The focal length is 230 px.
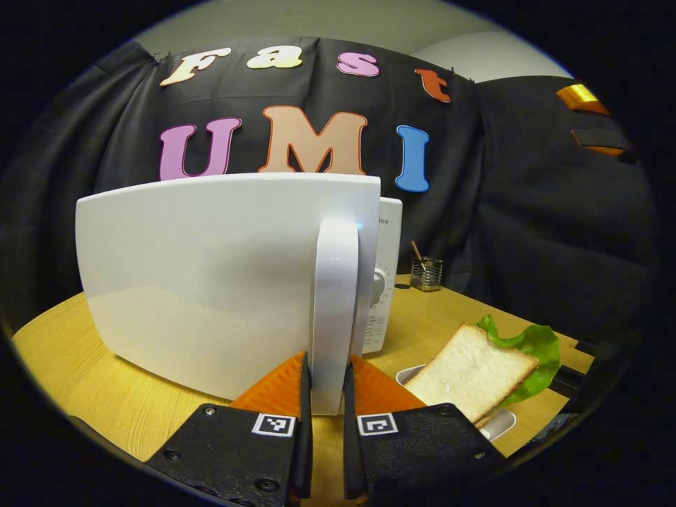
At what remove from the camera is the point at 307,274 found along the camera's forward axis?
0.128 meters

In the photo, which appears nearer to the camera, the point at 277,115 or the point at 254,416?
the point at 254,416

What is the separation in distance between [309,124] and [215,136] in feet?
0.985

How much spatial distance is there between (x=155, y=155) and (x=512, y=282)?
1.451 m

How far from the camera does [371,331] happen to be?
0.899ft

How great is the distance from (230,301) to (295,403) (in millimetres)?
83

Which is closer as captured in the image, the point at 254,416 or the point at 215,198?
the point at 254,416

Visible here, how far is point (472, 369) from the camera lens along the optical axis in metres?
0.156

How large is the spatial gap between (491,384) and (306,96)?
894 millimetres

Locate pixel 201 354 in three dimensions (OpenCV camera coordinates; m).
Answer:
(-0.108, 0.091, 0.138)

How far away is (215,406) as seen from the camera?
5.8 centimetres

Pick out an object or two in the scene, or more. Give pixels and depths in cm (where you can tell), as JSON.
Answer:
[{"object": "holder", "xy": [427, 272], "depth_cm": 62.0}, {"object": "white microwave door", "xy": [212, 274], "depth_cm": 12.6}, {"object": "small white tray", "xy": [498, 422]}]

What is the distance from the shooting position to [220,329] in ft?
0.438

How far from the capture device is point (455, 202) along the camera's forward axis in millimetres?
808

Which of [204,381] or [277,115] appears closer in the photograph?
[204,381]

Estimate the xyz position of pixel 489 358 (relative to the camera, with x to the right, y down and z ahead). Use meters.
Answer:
(0.145, 0.110, 0.154)

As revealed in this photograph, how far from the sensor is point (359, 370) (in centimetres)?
11.0

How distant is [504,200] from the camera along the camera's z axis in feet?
2.314
